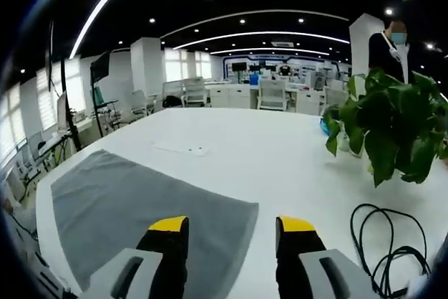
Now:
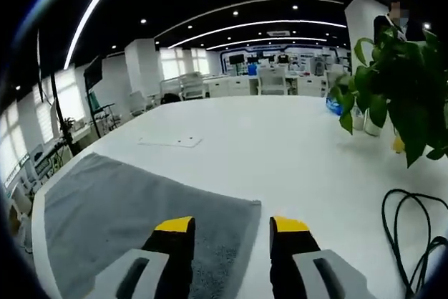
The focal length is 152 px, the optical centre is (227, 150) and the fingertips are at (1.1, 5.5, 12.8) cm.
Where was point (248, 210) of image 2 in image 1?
[247, 211]
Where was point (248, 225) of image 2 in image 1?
[246, 224]
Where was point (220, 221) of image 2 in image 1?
[223, 220]
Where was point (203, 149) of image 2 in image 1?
[211, 158]
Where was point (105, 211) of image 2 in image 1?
[123, 206]
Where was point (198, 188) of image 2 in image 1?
[207, 190]
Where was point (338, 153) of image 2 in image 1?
[323, 171]
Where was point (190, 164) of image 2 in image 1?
[199, 170]
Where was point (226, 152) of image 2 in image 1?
[230, 163]
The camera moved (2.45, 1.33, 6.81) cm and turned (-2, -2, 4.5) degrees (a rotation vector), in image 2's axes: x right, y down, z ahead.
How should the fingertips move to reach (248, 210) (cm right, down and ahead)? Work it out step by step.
Same point in image 1: (247, 211)
Lens distortion: small
Without the rotation = (247, 211) rotated by (2, 2, -4.5) degrees = (257, 203)
Disparity in x = 257 - 248 = 9 px, too small to triangulate
Estimated depth ≈ 18.8 cm
Right of the camera ≈ 2.9 cm
Down from the camera ≈ 7.9 cm
From the fingertips = (right, down, depth) - fingertips = (2.9, 7.9, 18.8) - (1.1, 5.5, 12.8) = (1.8, 2.4, 6.0) cm
Between the fingers? no
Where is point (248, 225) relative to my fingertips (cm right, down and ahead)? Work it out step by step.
Same point in image 1: (246, 224)
Lens distortion: small
Without the rotation = (246, 224) rotated by (2, 2, -4.5) degrees = (257, 216)
Disparity in x = 257 - 248 = 9 px, too small to triangulate
Estimated depth ≈ 16.8 cm
Right of the camera ≈ 2.6 cm
Down from the camera ≈ 9.1 cm
From the fingertips = (right, down, depth) - fingertips = (2.6, 9.1, 16.8) - (1.1, 5.5, 12.8) = (1.5, 3.6, 4.0) cm
Between the fingers? no
